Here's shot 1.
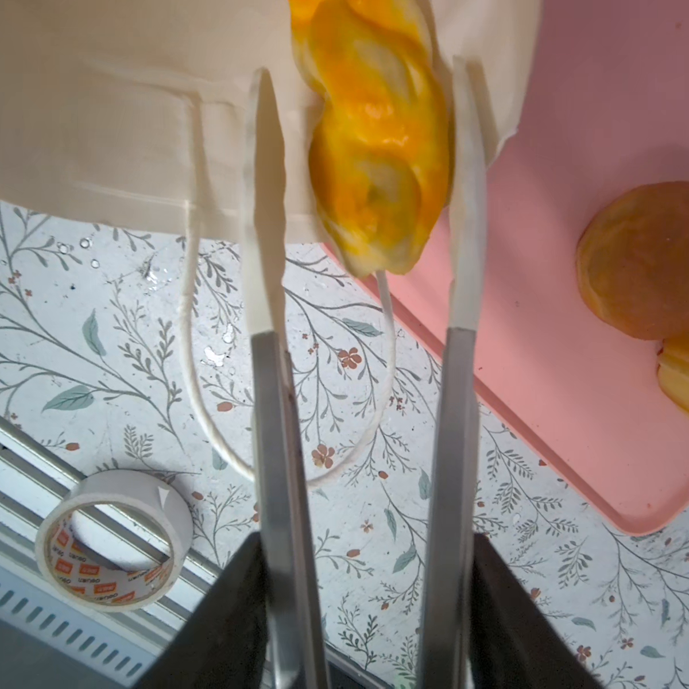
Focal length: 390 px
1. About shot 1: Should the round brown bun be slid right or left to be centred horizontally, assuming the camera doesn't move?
left
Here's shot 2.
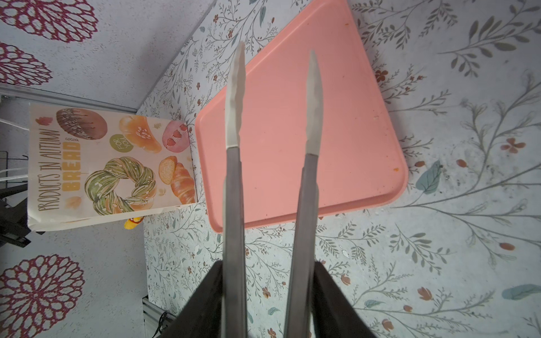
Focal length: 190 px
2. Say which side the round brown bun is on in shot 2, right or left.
left
